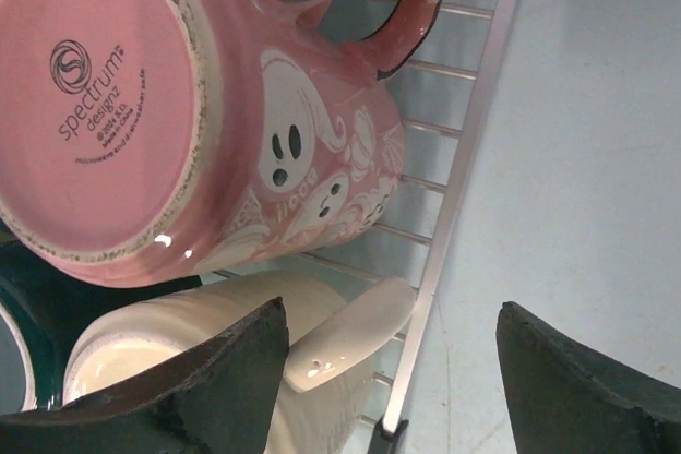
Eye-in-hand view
Find the left/right offset of the cream mug located at 338,329 relative to the tips of the gripper. Measure in mm. Count right as positive. Answer: -16
